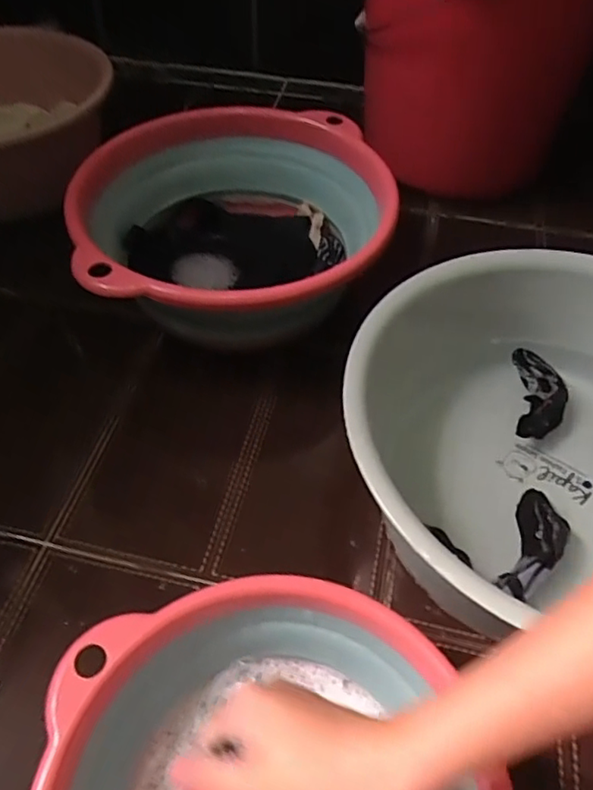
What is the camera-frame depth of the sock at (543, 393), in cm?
59.9
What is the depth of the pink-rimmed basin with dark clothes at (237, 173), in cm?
67.4
